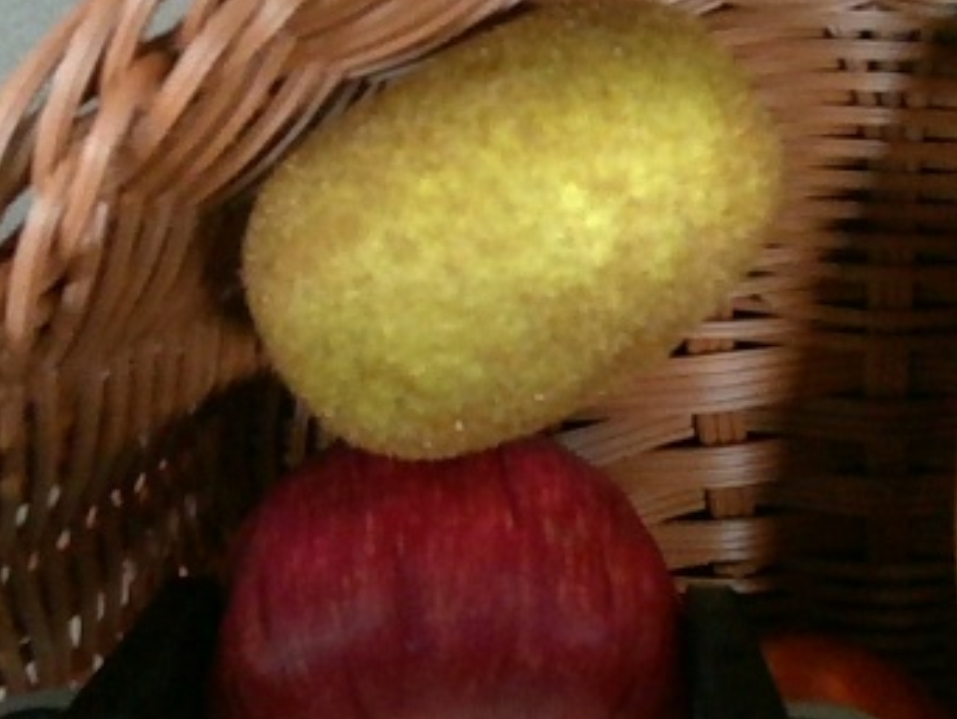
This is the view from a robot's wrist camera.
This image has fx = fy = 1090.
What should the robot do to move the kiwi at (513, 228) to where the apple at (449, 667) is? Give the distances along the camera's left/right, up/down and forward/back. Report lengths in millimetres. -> left: 8 millimetres, down: 52 millimetres and forward: 16 millimetres
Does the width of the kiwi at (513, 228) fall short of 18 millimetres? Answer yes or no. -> no
